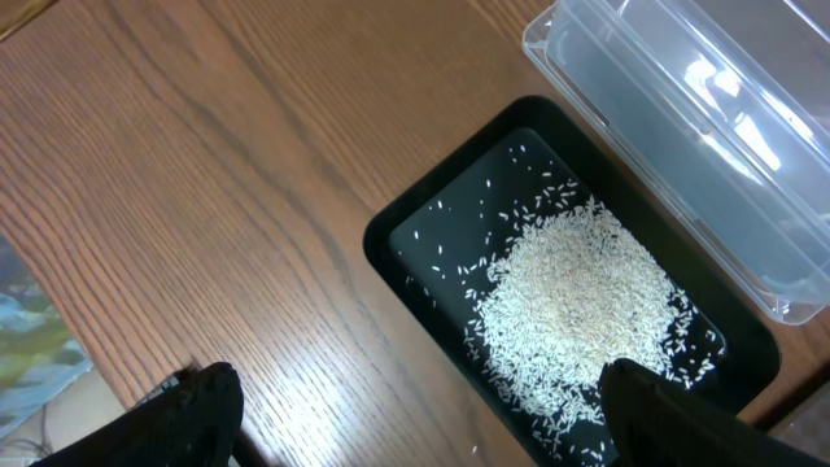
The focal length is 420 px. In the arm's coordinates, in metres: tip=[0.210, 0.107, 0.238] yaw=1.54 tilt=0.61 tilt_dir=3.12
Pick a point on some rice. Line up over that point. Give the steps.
Rice: at (577, 305)
Going straight down, the gripper lands at: (416, 321)
Error right in the picture ~ 0.129 m
Error up in the picture ~ 0.014 m
Picture right, in the arm's axes = (cos(yaw), sin(yaw)) = (cos(1.54), sin(1.54)) = (0.031, 1.000)
Picture up, in the arm's axes = (-sin(yaw), cos(yaw)) = (-1.000, 0.031)
Move = error right * picture right + error up * picture up = 0.129 * (0.031, 1.000) + 0.014 * (-1.000, 0.031) = (-0.010, 0.129) m
Target = tip + move = (0.210, 0.107) + (-0.010, 0.129) = (0.200, 0.236) m
Length of the move = sqrt((-0.010)**2 + 0.129**2) = 0.129 m
Lined up before the move (within 0.02 m)? 0.129 >= 0.02, so no
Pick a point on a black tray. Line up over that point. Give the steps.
Black tray: at (403, 240)
Going straight down, the gripper lands at: (416, 321)
Error right in the picture ~ -0.011 m
Error up in the picture ~ 0.065 m
Picture right, in the arm's axes = (cos(yaw), sin(yaw)) = (cos(1.54), sin(1.54)) = (0.031, 1.000)
Picture up, in the arm's axes = (-sin(yaw), cos(yaw)) = (-1.000, 0.031)
Move = error right * picture right + error up * picture up = -0.011 * (0.031, 1.000) + 0.065 * (-1.000, 0.031) = (-0.065, -0.009) m
Target = tip + move = (0.210, 0.107) + (-0.065, -0.009) = (0.145, 0.098) m
Length of the move = sqrt((-0.065)**2 + (-0.009)**2) = 0.066 m
Lined up before the move (within 0.02 m)? 0.066 >= 0.02, so no
